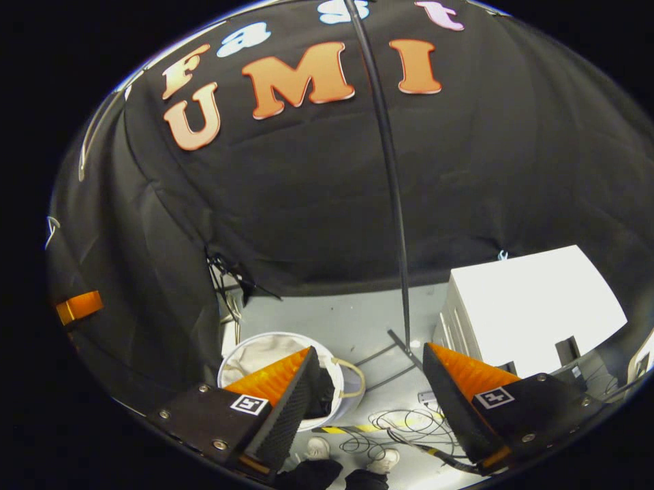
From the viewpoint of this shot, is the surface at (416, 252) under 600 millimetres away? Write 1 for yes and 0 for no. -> 0
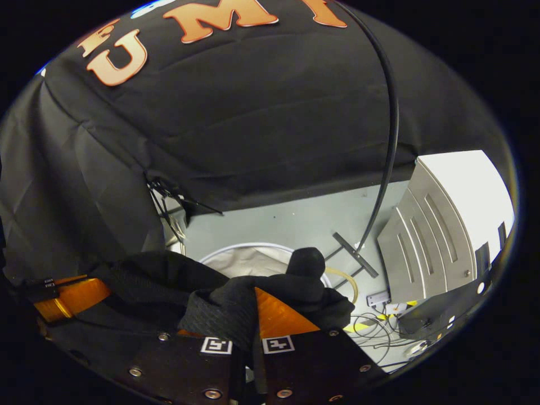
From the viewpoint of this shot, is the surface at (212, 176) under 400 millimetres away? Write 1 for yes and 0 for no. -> 0
